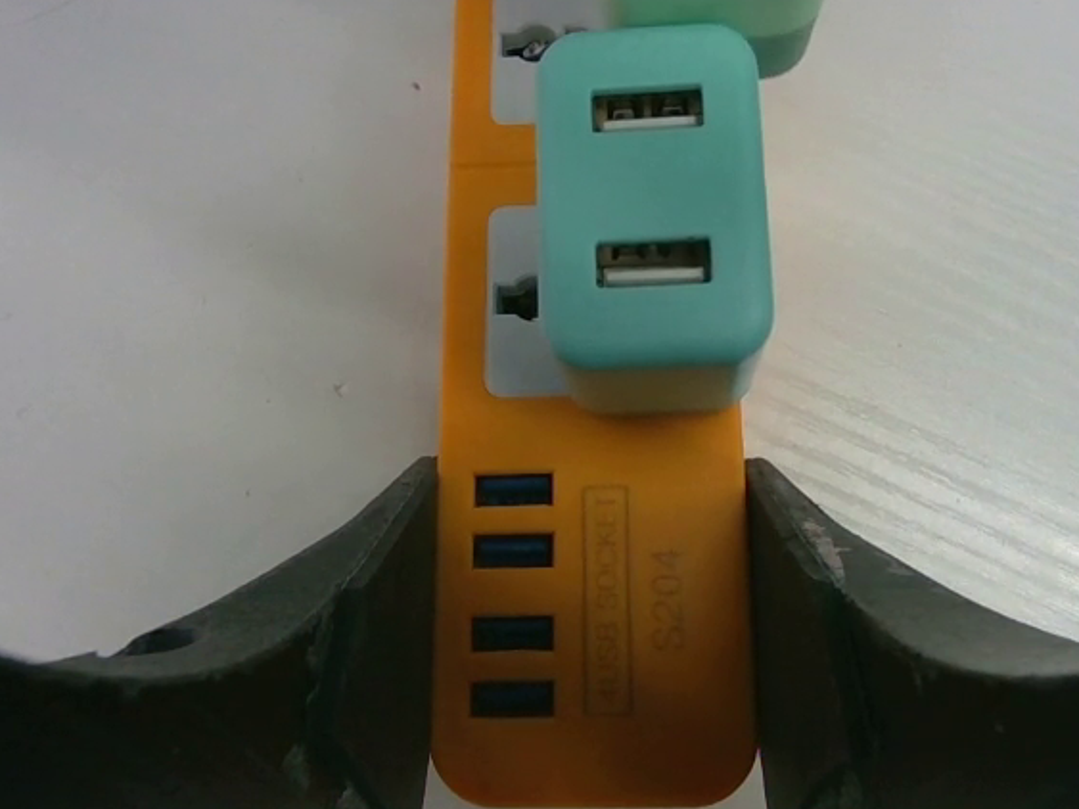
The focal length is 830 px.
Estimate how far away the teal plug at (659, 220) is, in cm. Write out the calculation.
True span ≈ 2.4 cm
Opposite edges: (540, 227), (766, 214)
Apparent span = √((766 - 540)² + (227 - 214)²) = 226 px
Depth = focal length × true span / apparent span = 830 × 2.4 / 226 = 8.8 cm
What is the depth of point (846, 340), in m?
0.164
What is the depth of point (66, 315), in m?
0.175
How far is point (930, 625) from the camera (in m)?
0.077
